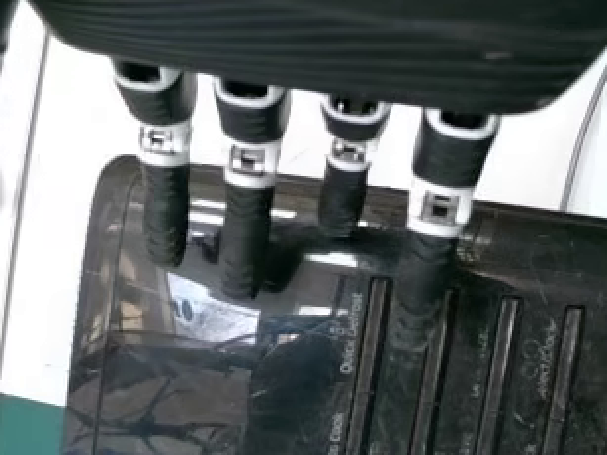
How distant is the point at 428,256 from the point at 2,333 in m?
0.427

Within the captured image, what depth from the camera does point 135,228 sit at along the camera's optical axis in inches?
6.95

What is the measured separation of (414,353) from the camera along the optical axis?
6.44 inches

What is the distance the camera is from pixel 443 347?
163mm

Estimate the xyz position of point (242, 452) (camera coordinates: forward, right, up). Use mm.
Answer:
(165, -14, -53)

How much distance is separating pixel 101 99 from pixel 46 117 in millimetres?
44

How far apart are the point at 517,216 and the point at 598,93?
0.989 feet

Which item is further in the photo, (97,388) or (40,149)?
(40,149)

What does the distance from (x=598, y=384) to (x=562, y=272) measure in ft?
0.091

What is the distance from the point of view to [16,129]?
0.504 meters

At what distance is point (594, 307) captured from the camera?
0.159 meters

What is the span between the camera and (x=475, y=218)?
166 millimetres

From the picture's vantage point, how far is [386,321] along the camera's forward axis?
0.542 feet

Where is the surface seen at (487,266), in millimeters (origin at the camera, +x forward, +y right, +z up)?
(164, 42, -9)

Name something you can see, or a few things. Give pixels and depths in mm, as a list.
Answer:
- panel [483,418]: 160 mm

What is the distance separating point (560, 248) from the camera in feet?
0.532

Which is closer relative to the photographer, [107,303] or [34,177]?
[107,303]

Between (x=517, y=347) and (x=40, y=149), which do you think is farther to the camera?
(x=40, y=149)
